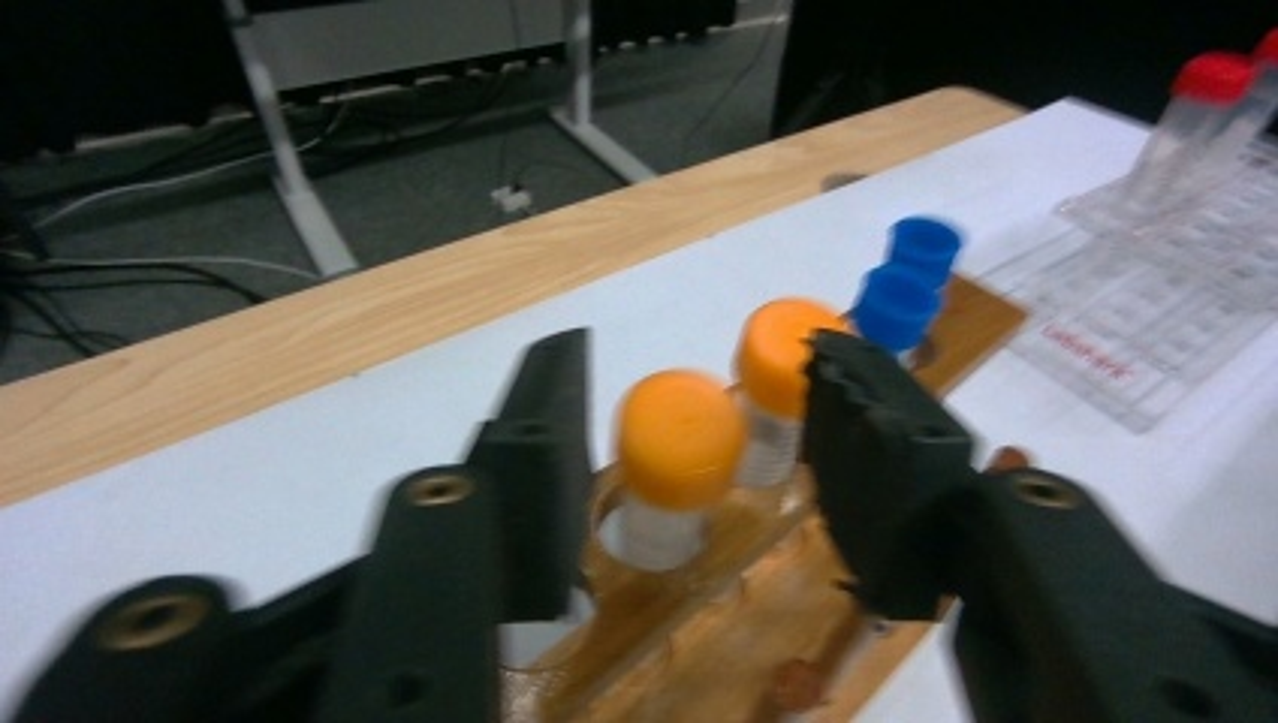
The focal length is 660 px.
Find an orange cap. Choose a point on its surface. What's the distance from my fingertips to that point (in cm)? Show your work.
Where the fingertips would meet: pixel (694, 406), depth ≈ 11.4 cm
Orange cap: pixel (679, 426), depth ≈ 10.0 cm
Ahead = object depth − fingertip depth = 10.0 − 11.4 = -1.4 cm
Right of the fingertips ≈ -0.3 cm
Down from the fingertips ≈ 0.2 cm
Distance = √(ahead² + right² + down²) = √((-1.4)² + (-0.3)² + 0.2²) = 1.4 cm
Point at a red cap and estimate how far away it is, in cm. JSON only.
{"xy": [1213, 79], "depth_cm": 24.0}
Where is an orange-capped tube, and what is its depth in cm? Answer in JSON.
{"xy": [773, 350], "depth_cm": 11.4}
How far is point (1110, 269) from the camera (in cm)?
27.5
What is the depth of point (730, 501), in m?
0.14
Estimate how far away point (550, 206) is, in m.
1.56
